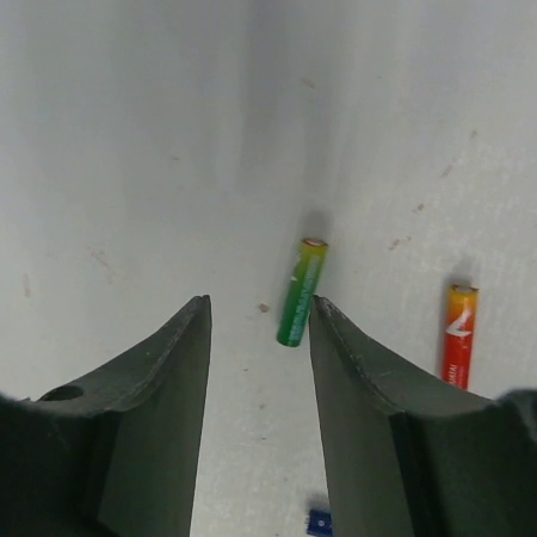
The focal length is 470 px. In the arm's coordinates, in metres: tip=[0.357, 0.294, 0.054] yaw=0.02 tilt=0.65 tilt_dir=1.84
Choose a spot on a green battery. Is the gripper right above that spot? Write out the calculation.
Green battery: pixel (301, 292)
Spot straight below the gripper: (276, 273)
Offset right in the picture ≈ 0.010 m
Offset up in the picture ≈ -0.005 m
Picture right, in the arm's axes = (cos(yaw), sin(yaw)) = (cos(0.02), sin(0.02)) = (1.000, 0.020)
Picture up, in the arm's axes = (-sin(yaw), cos(yaw)) = (-0.020, 1.000)
Move = offset right × picture right + offset up × picture up = 0.010 × (1.000, 0.020) + (-0.005) × (-0.020, 1.000) = (0.010, -0.005) m
New position = tip + move = (0.357, 0.294) + (0.010, -0.005) = (0.367, 0.289) m
Distance to move = √(0.010² + (-0.005)²) = 0.011 m
Lined up (within 0.02 m)? 0.011 < 0.02, so yes
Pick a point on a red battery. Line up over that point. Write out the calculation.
Red battery: pixel (460, 334)
Spot straight below the gripper: (276, 273)
Offset right in the picture ≈ 0.068 m
Offset up in the picture ≈ -0.018 m
Picture right, in the arm's axes = (cos(yaw), sin(yaw)) = (cos(0.02), sin(0.02)) = (1.000, 0.020)
Picture up, in the arm's axes = (-sin(yaw), cos(yaw)) = (-0.020, 1.000)
Move = offset right × picture right + offset up × picture up = 0.068 × (1.000, 0.020) + (-0.018) × (-0.020, 1.000) = (0.068, -0.017) m
New position = tip + move = (0.357, 0.294) + (0.068, -0.017) = (0.425, 0.277) m
Distance to move = √(0.068² + (-0.017)²) = 0.070 m
Lined up to begin with (within 0.02 m)? 0.070 ≥ 0.02, so no
